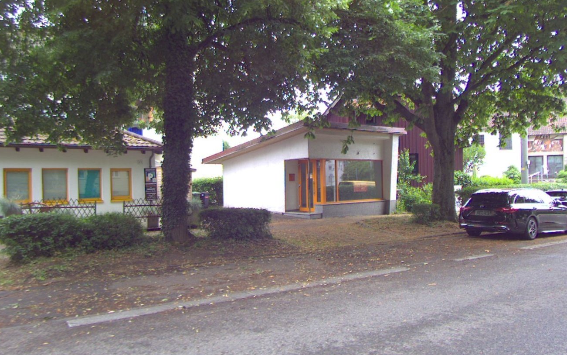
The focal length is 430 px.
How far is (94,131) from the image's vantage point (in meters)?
8.58

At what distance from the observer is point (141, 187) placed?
637 inches

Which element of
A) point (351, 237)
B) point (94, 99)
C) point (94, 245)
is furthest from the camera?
point (351, 237)

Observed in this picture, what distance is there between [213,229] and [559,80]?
11259mm

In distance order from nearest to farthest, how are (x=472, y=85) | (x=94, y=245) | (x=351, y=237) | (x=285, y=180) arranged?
(x=94, y=245), (x=351, y=237), (x=472, y=85), (x=285, y=180)

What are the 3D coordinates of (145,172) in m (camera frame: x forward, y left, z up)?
(16.10, 5.31, 0.18)

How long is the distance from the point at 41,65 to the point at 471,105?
44.0 ft

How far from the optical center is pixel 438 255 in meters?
9.09

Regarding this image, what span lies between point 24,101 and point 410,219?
39.4 feet

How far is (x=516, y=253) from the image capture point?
9405mm

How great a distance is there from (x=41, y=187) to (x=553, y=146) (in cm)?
6030

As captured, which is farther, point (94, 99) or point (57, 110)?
point (94, 99)

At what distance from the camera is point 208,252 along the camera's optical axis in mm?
8678

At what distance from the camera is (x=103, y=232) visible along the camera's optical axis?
26.9 ft

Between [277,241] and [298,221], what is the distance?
211 inches

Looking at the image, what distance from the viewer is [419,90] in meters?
13.0

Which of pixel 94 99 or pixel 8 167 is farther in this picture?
pixel 8 167

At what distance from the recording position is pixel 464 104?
54.2ft

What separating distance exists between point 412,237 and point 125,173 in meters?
10.4

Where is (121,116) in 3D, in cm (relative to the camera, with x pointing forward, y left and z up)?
(1213, 471, 170)

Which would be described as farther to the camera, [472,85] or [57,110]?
[472,85]

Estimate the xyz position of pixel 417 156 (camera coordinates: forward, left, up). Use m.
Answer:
(26.42, -7.95, 1.18)

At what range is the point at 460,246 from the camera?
34.0 ft
